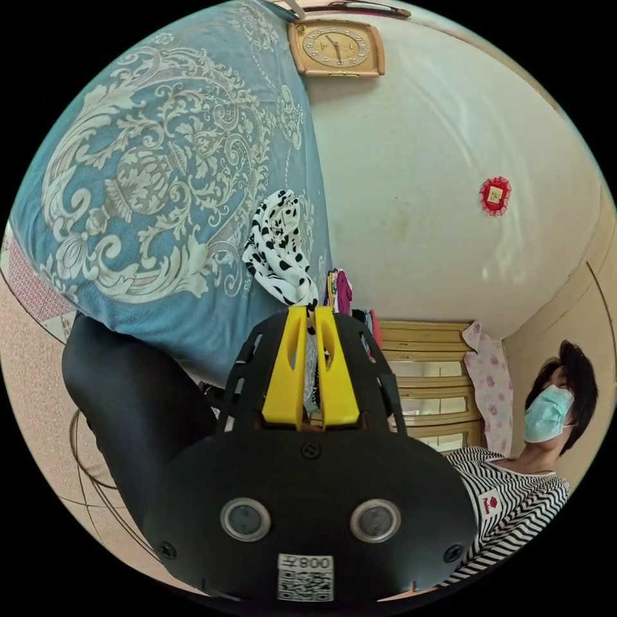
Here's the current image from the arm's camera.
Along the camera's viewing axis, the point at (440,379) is 2.24m out.
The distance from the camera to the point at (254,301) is 0.49m.
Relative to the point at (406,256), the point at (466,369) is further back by 0.37m.
